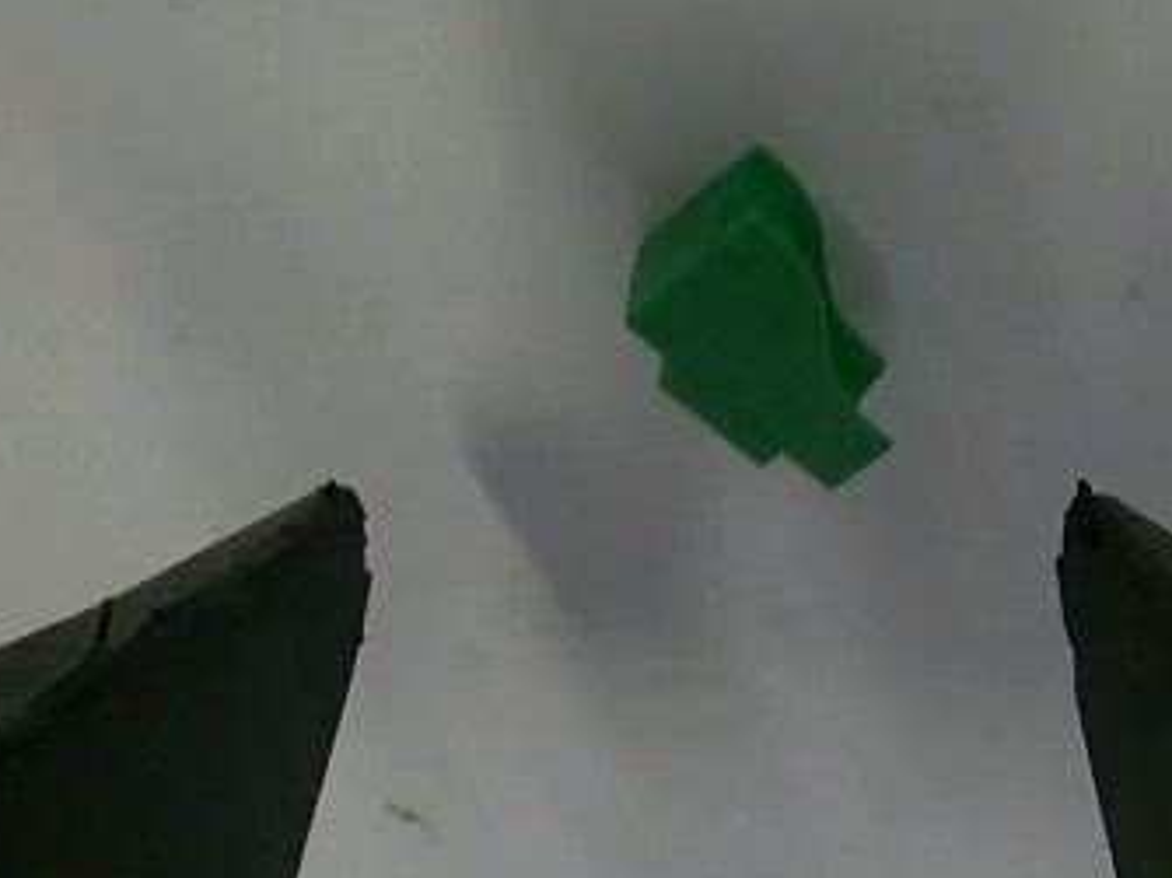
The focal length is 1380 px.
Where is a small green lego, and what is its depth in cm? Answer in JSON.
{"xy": [760, 316], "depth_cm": 14.1}
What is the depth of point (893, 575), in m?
0.183
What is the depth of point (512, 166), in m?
0.149
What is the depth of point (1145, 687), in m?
0.113
